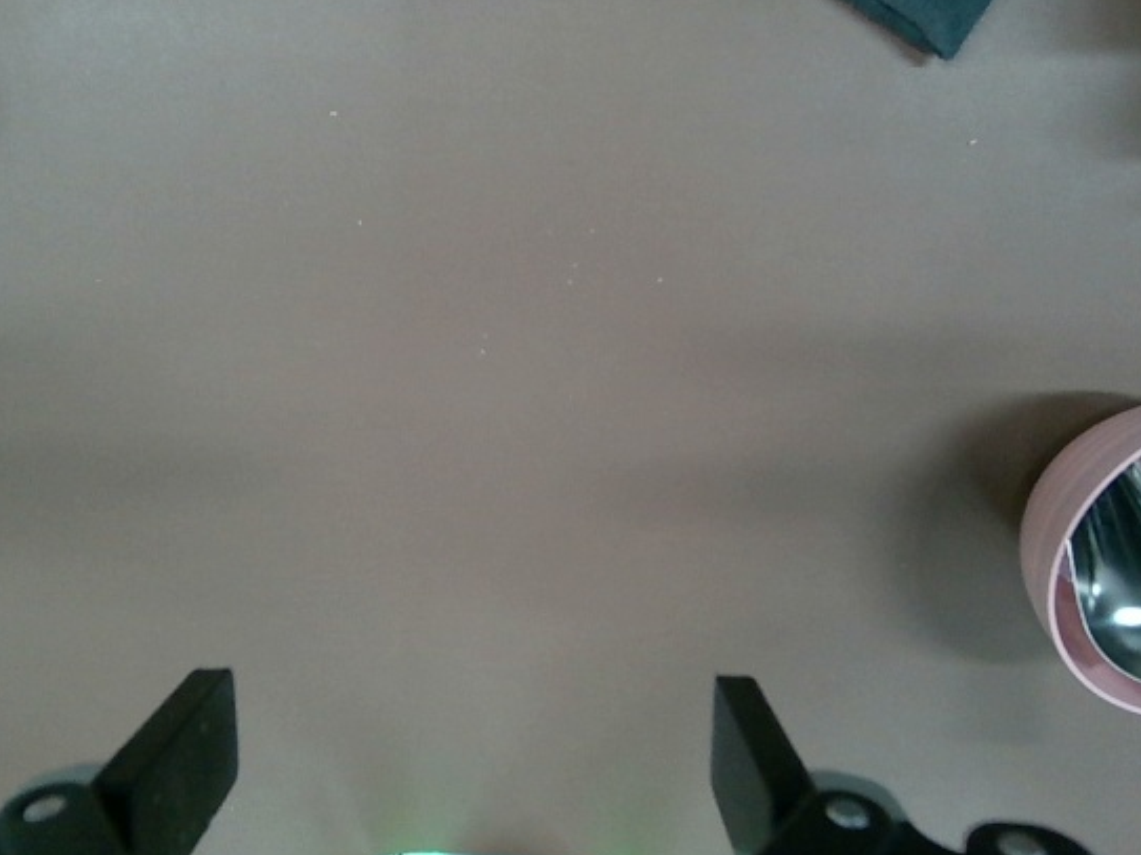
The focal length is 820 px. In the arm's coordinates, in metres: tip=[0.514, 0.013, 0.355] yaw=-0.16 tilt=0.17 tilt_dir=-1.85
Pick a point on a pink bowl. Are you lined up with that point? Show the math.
Pink bowl: at (1110, 446)
Where the gripper would land: (523, 336)
Error right in the picture ≈ 0.327 m
Error up in the picture ≈ -0.049 m
Picture right, in the arm's axes = (cos(yaw), sin(yaw)) = (cos(-0.16), sin(-0.16)) = (0.987, -0.159)
Picture up, in the arm's axes = (-sin(yaw), cos(yaw)) = (0.159, 0.987)
Move = error right * picture right + error up * picture up = 0.327 * (0.987, -0.159) + (-0.049) * (0.159, 0.987) = (0.315, -0.100) m
Goal = tip + move = (0.514, 0.013) + (0.315, -0.100) = (0.829, -0.087) m
Length of the move = sqrt(0.315^2 + (-0.100)^2) = 0.330 m
Lined up (within 0.02 m)? 0.330 >= 0.02, so no
